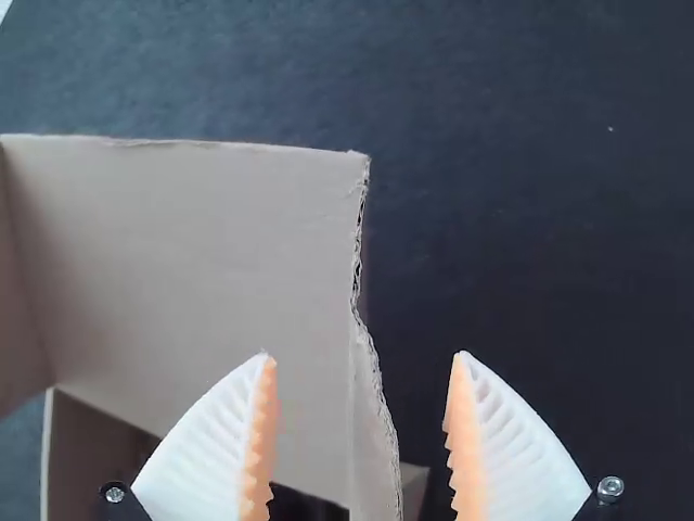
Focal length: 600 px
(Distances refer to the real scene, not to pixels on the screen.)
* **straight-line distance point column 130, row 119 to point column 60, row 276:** 205mm
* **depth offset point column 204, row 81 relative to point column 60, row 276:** 154mm
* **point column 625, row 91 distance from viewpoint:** 278mm
